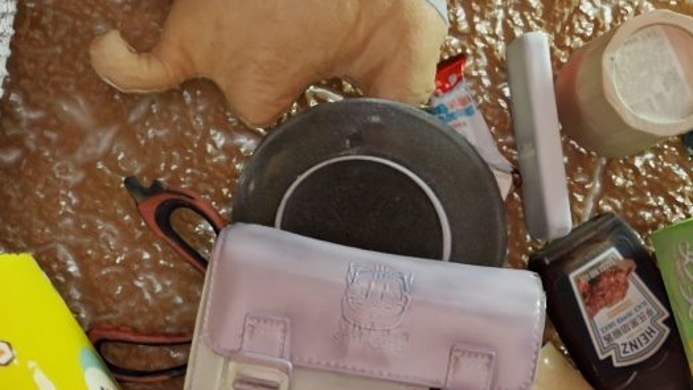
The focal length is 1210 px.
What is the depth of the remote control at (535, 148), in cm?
80.3
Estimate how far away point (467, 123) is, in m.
0.799
